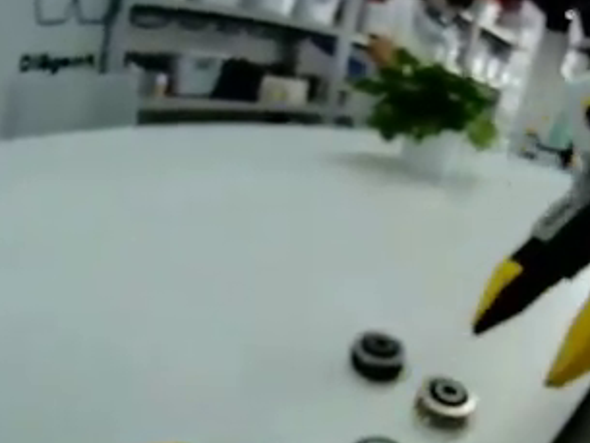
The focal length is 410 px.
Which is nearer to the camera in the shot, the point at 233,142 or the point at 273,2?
the point at 233,142

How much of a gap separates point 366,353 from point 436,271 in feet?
0.736

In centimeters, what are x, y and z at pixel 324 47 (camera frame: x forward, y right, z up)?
(297.0, 16.0, 133.7)

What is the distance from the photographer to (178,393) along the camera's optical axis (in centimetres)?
26.1

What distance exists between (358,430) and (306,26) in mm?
2460

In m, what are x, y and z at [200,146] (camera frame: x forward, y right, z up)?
(0.982, -0.238, 0.183)

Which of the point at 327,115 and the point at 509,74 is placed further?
the point at 509,74

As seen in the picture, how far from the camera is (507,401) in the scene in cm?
26.8

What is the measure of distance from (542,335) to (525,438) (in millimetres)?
165

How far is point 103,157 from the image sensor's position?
81.1 centimetres

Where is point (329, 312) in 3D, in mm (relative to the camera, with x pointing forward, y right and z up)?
(376, 31, -84)

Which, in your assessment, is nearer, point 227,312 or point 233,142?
point 227,312

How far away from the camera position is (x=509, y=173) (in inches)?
49.83

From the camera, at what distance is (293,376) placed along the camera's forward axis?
0.953 ft

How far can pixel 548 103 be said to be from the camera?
14.160 ft

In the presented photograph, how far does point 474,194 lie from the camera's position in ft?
2.927

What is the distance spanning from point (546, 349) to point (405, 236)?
0.916ft

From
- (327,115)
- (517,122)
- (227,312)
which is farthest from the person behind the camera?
(517,122)

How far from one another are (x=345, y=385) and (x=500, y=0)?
449.8 centimetres

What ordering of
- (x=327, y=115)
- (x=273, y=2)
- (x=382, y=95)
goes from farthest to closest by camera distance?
(x=327, y=115)
(x=273, y=2)
(x=382, y=95)

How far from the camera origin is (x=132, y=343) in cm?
30.5

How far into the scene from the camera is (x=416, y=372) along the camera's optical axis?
0.986ft

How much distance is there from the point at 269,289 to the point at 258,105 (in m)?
2.226
